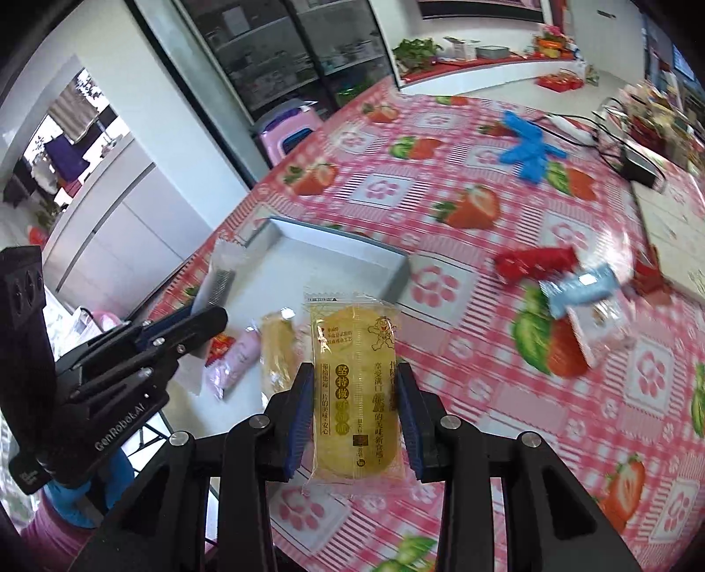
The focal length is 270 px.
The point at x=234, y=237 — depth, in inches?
That's 13.8 in.

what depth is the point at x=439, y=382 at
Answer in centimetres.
Approximately 20.8 cm.

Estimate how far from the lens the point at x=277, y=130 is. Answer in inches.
38.4 in from the camera.

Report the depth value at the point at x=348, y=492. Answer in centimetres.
It's 18.1 cm away.

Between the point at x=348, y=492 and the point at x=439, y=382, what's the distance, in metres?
It comes to 0.119 m.

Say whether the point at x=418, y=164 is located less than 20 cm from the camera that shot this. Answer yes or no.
no

